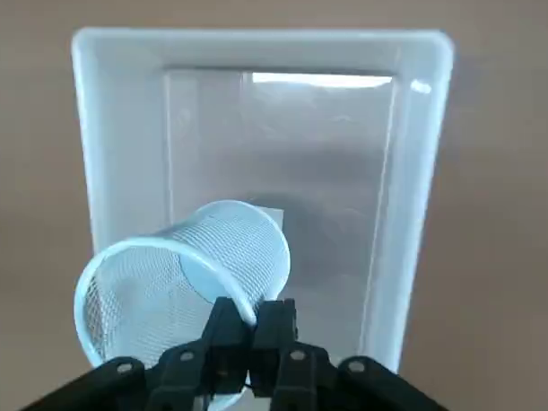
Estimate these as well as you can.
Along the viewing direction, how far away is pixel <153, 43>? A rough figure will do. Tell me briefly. About 254 mm from the camera.
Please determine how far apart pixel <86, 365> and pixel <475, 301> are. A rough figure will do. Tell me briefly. About 463 mm apart.
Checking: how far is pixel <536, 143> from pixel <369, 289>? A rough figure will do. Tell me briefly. Just about 192 mm.
